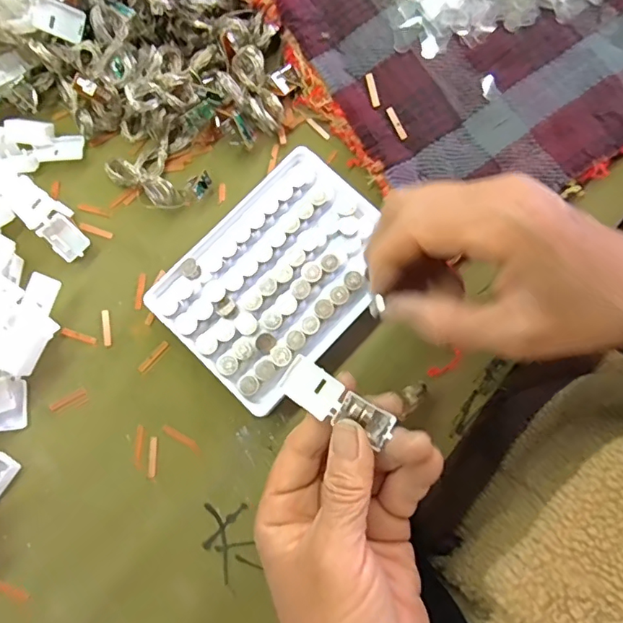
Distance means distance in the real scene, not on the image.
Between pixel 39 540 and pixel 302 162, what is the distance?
0.836 ft

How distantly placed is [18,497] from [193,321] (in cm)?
13.7

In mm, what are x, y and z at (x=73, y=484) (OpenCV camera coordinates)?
(-132, 96, 293)

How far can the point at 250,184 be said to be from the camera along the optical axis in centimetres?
32.9

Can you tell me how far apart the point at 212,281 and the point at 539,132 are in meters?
0.21

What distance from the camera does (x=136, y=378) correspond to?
11.91 inches

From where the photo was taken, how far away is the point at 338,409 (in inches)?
9.69

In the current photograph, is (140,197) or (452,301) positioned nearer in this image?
(452,301)

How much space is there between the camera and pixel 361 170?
1.073ft

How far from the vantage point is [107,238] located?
319 mm

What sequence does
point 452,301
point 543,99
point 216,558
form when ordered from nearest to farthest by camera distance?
point 452,301 → point 216,558 → point 543,99

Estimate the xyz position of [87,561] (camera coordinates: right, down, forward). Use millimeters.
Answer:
(-120, 133, 284)

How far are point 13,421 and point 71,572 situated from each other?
8.7 centimetres

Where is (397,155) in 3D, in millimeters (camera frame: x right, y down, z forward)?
(52, -94, 314)

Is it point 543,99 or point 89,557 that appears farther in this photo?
point 543,99

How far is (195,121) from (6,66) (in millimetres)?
128

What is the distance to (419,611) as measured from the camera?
0.24 m

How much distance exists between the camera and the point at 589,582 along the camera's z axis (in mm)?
220

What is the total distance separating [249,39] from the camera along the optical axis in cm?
31.9

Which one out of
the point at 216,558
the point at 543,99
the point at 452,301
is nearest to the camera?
the point at 452,301

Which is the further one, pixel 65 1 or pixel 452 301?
pixel 65 1

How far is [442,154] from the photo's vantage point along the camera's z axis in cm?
31.4

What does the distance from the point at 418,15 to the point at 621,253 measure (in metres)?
0.20
